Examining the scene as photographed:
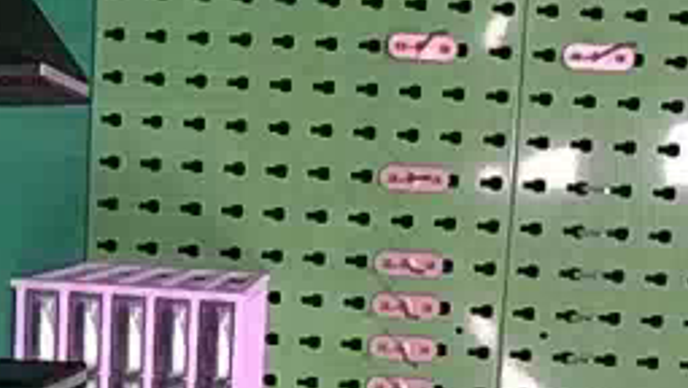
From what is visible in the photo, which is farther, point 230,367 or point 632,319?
point 632,319

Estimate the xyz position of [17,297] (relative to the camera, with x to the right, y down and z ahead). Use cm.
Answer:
(-30.7, 9.8, 53.3)

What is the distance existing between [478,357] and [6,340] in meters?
0.513

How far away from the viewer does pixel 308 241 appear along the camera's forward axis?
68.0 centimetres

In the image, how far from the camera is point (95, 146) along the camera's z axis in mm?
683

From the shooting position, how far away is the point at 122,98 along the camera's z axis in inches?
26.92

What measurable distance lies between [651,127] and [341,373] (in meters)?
0.456

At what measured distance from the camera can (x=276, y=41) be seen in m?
0.691

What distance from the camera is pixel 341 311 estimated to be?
0.679 meters

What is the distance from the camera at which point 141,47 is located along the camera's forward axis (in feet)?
2.243

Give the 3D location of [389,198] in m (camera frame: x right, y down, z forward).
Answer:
(0.053, 0.005, 0.678)

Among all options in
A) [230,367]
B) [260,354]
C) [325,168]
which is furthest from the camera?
[325,168]

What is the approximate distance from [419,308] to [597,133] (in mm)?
286

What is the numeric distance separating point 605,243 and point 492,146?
0.566ft

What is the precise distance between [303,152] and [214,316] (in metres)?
0.229

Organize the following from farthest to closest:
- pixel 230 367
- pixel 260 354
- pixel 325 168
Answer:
pixel 325 168 → pixel 260 354 → pixel 230 367

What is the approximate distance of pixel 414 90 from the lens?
2.265ft

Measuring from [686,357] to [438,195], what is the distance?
1.134 feet

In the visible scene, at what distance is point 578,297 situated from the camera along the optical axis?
674 millimetres

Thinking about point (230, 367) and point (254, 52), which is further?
point (254, 52)

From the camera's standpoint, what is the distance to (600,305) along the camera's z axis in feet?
2.209

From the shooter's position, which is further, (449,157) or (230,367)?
(449,157)

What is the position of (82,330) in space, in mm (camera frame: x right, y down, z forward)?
(-248, 129, 538)
